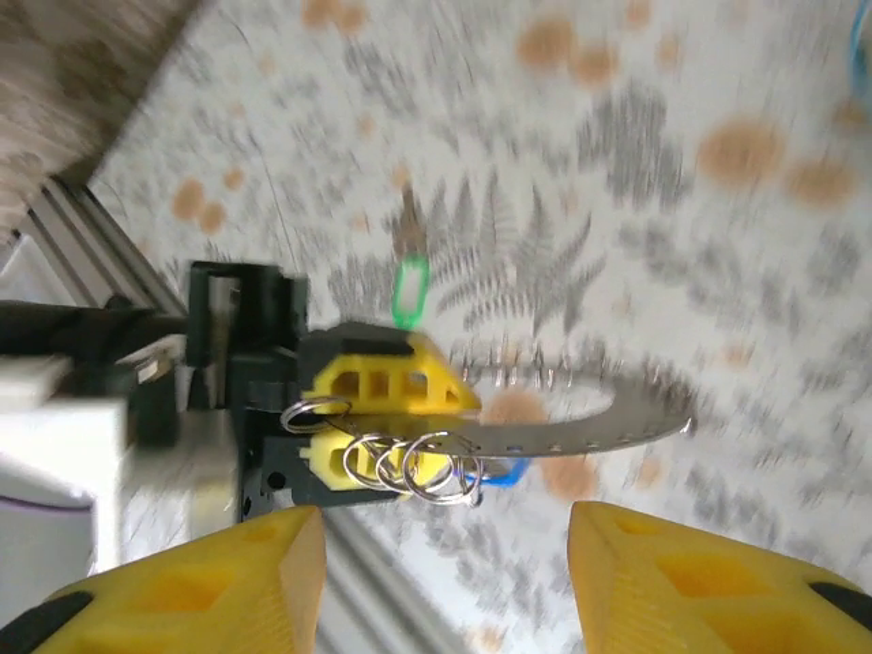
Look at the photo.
**Question:** I need to line up with the green key @ (409, 289). How far sideways?
**Answer:** Left: 0.02 meters.

**Question:** Estimate the distance from the camera to the green key @ (409, 289).
**Answer:** 0.36 meters.

